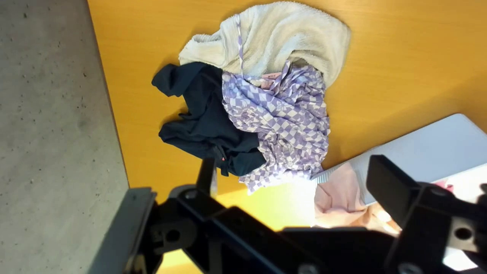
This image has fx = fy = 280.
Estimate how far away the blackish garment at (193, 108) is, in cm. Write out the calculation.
Actual span ≈ 28.9 cm
Endpoints: (169, 64), (228, 172)
Span in pixels = √((228 − 169)² + (172 − 64)²) = 123 px
Distance from the camera = focal length × actual span / span in pixels = 280 × 28.9 / 123 = 65.8 cm
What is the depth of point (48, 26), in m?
0.483
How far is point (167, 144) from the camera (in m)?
0.750
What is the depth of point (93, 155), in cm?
66.7
